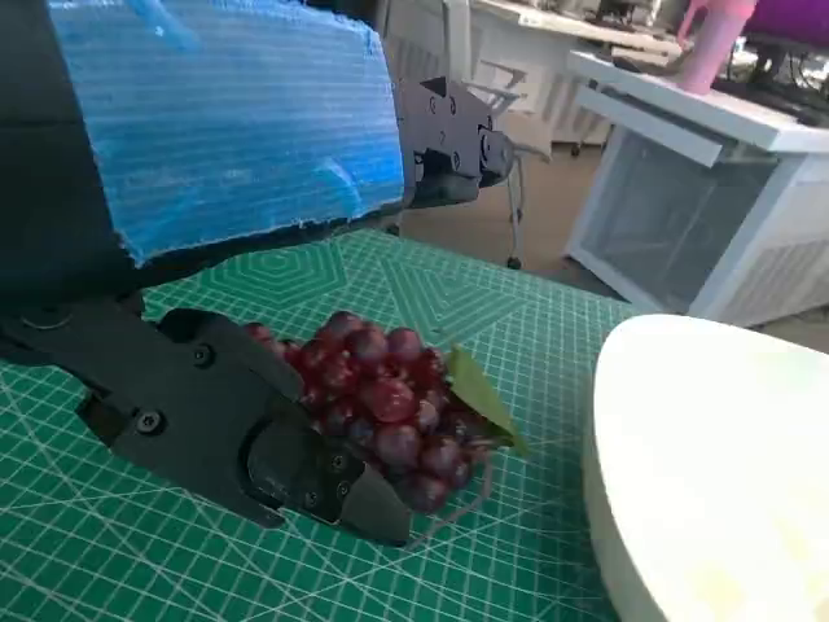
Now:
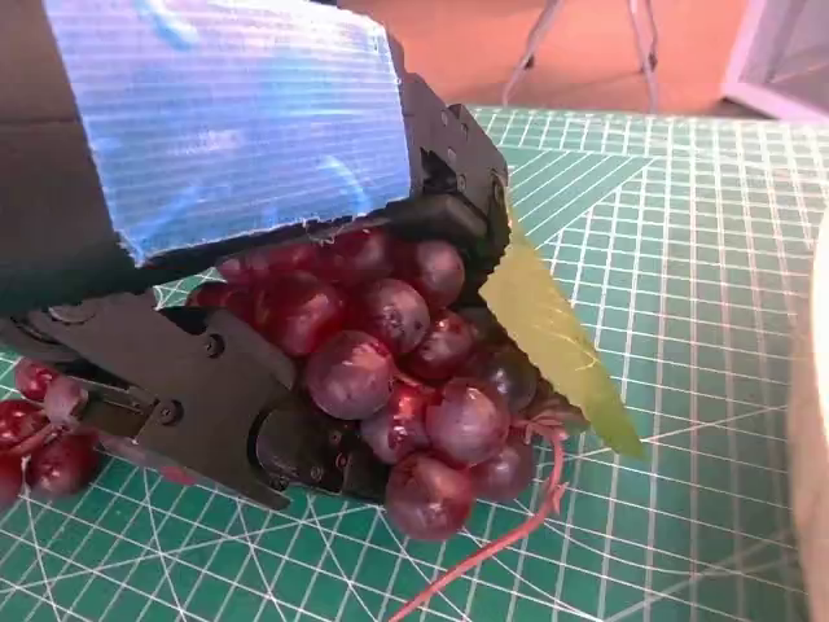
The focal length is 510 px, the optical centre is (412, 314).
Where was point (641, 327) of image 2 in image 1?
[519, 392]
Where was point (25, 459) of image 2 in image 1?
hidden
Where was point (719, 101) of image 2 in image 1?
[565, 258]
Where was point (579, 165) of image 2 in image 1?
[487, 297]
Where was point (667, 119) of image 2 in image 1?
[537, 279]
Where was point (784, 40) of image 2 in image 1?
[610, 225]
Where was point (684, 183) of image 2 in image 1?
[543, 318]
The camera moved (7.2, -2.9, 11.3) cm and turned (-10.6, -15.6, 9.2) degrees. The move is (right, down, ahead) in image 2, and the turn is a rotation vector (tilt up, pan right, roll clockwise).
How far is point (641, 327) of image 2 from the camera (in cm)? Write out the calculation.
Same point in image 1: (519, 392)
Lens distortion: small
With the camera's turn undone = (519, 392) rotated by (10.6, 15.6, -9.2) degrees = (680, 268)
Parallax in y = 268 − 327 = -59 px
Pixels from centre = 268 − 314 = -46 px
Depth = (focal length × move down − pixels from centre × move ahead) / parallax = (510 × (-2.9) − (-46) × 11.3) / (-59) = (-1479 − (-519.8)) / (-59) = -959.2 / (-59) = 16.3 cm
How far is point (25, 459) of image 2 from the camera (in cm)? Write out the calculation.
Same point in image 1: hidden, so can't triangulate
Depth ≈ 14.8 cm
